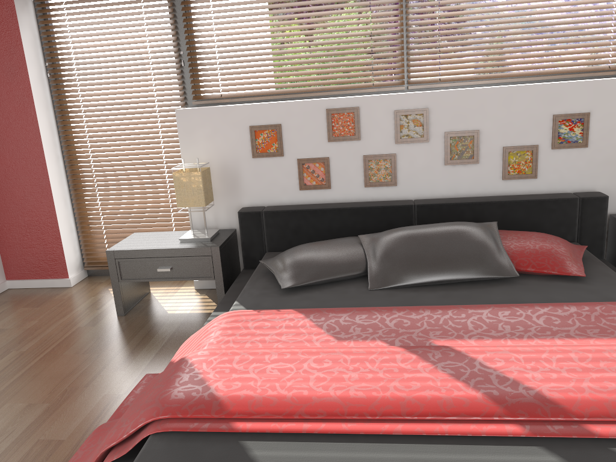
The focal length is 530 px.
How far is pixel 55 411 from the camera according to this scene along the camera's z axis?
2309 mm

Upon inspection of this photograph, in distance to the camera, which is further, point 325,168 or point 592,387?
point 325,168

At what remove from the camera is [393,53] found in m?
3.38

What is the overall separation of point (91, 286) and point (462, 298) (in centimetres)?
269

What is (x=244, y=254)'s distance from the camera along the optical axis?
3354 mm

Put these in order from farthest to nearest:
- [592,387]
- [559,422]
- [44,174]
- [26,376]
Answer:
[44,174]
[26,376]
[592,387]
[559,422]

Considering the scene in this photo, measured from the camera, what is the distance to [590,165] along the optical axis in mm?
3145

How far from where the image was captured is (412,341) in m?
1.98

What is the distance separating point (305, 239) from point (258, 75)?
1148mm

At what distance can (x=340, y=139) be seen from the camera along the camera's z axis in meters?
3.27

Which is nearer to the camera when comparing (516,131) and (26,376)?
(26,376)

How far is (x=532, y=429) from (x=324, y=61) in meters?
2.61

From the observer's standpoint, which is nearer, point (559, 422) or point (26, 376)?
point (559, 422)

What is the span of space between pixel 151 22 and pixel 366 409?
297 cm

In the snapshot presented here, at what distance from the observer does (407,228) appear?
2749 millimetres

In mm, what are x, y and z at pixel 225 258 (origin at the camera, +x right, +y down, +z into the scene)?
(-495, 164, 3196)

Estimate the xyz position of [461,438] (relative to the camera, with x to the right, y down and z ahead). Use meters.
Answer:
(0.42, 0.57, 1.48)

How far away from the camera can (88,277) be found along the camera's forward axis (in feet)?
13.3

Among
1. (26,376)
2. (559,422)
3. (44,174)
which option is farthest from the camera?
(44,174)

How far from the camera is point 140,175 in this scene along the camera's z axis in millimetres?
3854

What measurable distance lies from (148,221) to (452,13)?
2.48 m

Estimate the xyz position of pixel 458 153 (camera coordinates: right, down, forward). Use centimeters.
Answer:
(90, -47, 321)

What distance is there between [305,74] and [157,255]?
4.86 ft
